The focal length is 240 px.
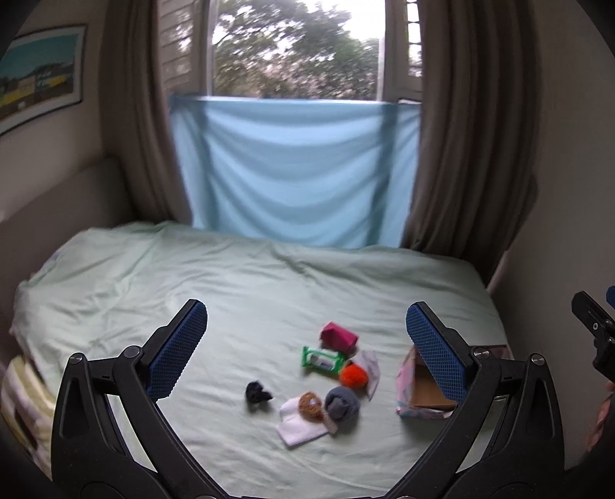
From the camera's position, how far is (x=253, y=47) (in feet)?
2.498

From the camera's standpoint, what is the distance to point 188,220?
1200mm

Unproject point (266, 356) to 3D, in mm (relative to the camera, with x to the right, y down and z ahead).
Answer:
(-106, 324, 588)

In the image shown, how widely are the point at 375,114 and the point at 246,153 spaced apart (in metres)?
0.605

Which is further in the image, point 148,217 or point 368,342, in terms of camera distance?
point 148,217

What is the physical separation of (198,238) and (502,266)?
1409 millimetres

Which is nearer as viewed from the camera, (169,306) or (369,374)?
(369,374)

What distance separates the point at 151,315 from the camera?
65.6 cm

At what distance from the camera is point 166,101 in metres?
0.783

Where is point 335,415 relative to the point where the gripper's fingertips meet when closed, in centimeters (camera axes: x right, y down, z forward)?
(6.8, 36.3, 29.0)

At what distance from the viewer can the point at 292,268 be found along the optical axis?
34.23 inches

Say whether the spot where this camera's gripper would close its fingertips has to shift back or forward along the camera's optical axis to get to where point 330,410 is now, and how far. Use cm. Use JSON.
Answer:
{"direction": "forward", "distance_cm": 29.7}

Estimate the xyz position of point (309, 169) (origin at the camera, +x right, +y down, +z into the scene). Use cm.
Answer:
(2.0, -31.2, 102.7)

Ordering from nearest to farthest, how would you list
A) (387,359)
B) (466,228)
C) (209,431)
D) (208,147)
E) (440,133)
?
(209,431)
(387,359)
(440,133)
(466,228)
(208,147)

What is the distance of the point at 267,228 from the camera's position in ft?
4.070

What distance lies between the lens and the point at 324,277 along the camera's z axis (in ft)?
2.713

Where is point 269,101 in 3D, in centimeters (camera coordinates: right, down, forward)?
(-15.2, -58.6, 87.5)

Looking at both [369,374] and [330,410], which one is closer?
[330,410]

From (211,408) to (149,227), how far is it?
0.956 metres

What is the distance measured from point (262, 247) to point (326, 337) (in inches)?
19.37

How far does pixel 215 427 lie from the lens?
40.5 cm

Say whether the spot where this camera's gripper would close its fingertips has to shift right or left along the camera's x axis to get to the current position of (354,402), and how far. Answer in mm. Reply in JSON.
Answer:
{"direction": "right", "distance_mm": 108}

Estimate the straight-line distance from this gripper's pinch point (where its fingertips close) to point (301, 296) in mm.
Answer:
657

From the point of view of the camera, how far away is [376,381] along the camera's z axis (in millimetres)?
514

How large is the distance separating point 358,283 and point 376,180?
0.481 m

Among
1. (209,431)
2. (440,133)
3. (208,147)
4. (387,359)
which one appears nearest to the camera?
(209,431)

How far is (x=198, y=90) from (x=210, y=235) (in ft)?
2.278
